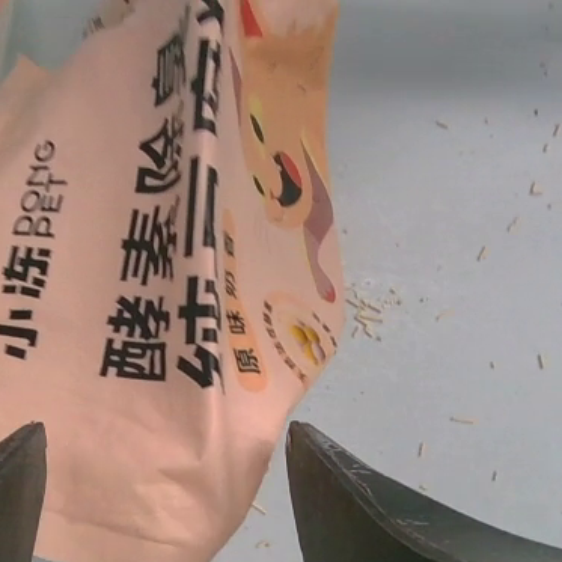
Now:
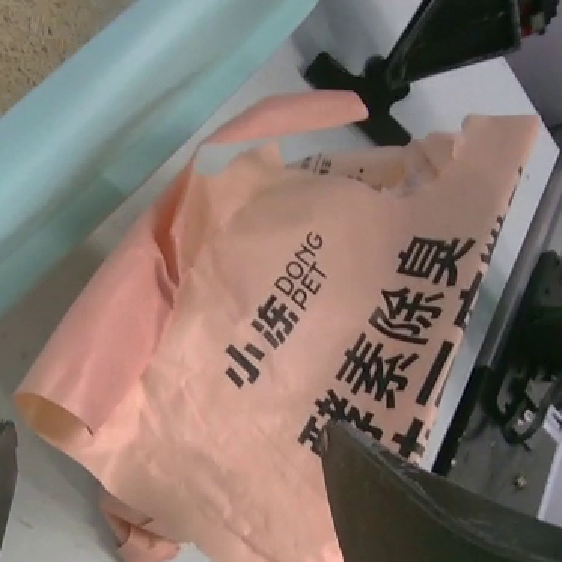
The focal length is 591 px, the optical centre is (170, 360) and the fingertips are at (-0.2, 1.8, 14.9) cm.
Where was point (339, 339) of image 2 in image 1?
[107, 237]
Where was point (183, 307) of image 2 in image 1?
out of view
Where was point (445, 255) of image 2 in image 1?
[178, 49]
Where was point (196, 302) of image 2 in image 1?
out of view
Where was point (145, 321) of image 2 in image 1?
out of view
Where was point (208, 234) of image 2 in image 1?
out of view
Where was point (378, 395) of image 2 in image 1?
[164, 270]
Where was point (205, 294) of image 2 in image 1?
out of view
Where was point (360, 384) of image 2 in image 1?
[149, 270]
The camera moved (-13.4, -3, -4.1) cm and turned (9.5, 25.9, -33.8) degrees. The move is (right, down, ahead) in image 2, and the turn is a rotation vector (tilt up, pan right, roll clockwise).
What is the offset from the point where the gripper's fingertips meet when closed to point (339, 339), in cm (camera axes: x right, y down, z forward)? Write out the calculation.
In image 1: (107, 237)
Lens distortion: small
Corrected for the turn = (107, 237) rotated by (-9.5, -25.9, 33.8) degrees = (-110, 224)
Disparity in x = -110 − 339 = -449 px
Pixels from centre = -110 − 170 = -280 px
Depth = (focal length × move right − pixels from centre × move ahead) ÷ disparity = (591 × (-13.4) − (-280) × (-4.1)) ÷ (-449) = (-7919.4 − 1148) ÷ (-449) = -9067.4 ÷ (-449) = 20.2 cm
Right of the camera = (x − centre x) × depth ÷ focal length = (339 − 170) × 20.2 ÷ 591 = 5.8 cm
Down from the camera = (y − centre y) × depth ÷ focal length = (339 − 360) × 20.2 ÷ 591 = -0.7 cm
From the fingertips = (right, down, depth) − fingertips = (5.8, -0.7, 20.2) − (-0.2, 1.8, 14.9) = (6.0, -2.5, 5.3) cm
If I closed now, would that point be between the fingertips? no
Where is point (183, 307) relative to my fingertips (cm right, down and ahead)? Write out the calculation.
In image 1: out of view, so can't triangulate
Depth by eye ≈ 17.8 cm
Right of the camera = (x − centre x) × depth ÷ focal length = (183 − 170) × 17.8 ÷ 591 = 0.4 cm
Down from the camera = (y − centre y) × depth ÷ focal length = (307 − 360) × 17.8 ÷ 591 = -1.6 cm
From the fingertips = (right, down, depth) − fingertips = (0.4, -1.6, 17.8) − (-0.2, 1.8, 14.9) = (0.6, -3.4, 2.9) cm
If I closed now, would that point be between the fingertips? no
